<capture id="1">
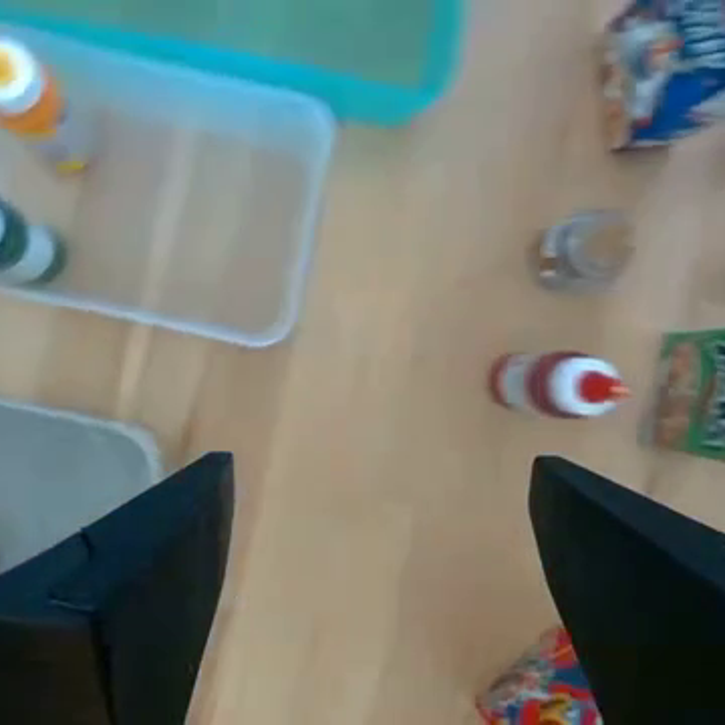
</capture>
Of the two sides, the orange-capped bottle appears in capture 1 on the left.
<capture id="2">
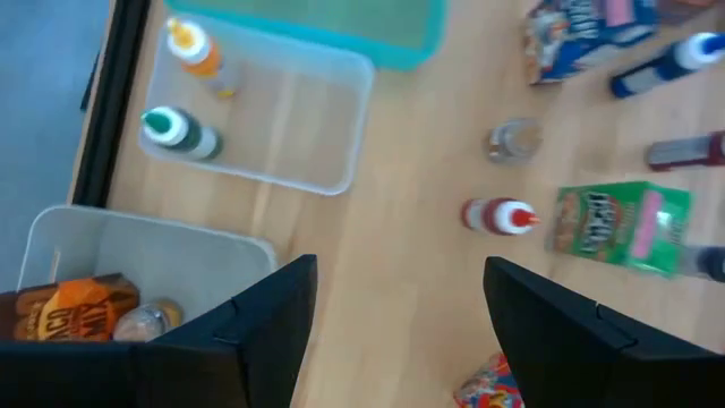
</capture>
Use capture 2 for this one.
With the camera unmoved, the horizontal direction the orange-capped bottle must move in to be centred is right.
